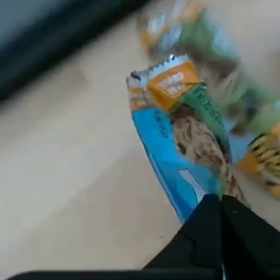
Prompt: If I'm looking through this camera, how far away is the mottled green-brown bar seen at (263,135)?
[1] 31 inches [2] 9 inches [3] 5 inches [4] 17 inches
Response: [3]

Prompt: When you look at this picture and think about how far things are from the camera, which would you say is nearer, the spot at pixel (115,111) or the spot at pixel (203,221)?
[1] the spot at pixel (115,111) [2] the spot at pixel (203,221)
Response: [2]

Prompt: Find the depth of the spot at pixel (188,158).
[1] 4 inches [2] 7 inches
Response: [1]

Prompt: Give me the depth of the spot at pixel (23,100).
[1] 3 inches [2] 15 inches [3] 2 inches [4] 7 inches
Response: [4]

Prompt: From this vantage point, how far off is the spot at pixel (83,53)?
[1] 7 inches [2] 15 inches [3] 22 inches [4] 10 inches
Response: [1]

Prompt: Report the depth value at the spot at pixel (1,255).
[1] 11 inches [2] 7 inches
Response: [2]

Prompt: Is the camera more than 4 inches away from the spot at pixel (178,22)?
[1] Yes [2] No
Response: [1]

